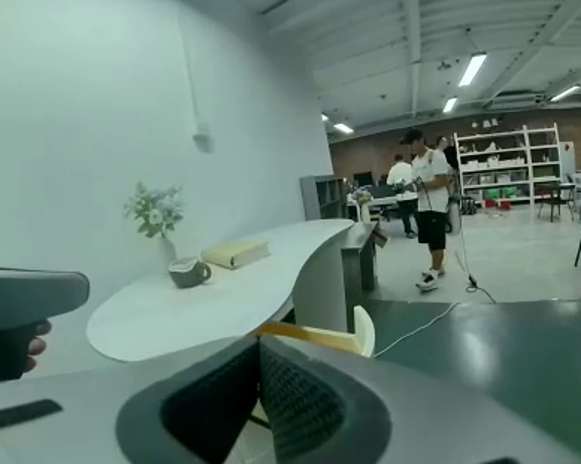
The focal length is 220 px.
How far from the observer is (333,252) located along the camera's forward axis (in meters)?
1.074

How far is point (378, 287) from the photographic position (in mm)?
2352

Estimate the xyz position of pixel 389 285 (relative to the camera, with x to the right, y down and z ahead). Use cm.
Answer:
(106.5, 57.3, 234.9)

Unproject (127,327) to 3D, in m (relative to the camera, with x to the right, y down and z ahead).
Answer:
(-0.326, 0.200, 0.370)

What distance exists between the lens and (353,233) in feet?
6.950

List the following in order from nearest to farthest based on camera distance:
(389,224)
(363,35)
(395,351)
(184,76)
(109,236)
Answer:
(109,236) < (184,76) < (395,351) < (363,35) < (389,224)

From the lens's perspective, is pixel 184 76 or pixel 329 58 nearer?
pixel 184 76

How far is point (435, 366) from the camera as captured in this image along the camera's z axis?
0.976 m

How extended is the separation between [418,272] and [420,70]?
3065 mm

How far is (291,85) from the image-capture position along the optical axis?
6.182 feet

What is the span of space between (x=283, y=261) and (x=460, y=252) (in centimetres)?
313.3

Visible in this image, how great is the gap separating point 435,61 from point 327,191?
2.804m

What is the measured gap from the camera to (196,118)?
93.3 centimetres

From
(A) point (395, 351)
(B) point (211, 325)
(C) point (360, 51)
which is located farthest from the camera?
(C) point (360, 51)

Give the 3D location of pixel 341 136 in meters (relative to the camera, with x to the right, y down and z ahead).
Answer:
(1.175, -2.133, 4.856)

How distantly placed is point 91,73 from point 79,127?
0.749 feet

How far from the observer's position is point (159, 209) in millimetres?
547

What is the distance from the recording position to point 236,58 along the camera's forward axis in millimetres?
1234

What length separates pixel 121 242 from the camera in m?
0.652

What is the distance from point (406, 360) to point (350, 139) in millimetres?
4686

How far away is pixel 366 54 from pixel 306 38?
37.21 inches

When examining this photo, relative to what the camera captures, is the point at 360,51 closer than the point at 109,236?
No

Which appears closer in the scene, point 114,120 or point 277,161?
point 114,120
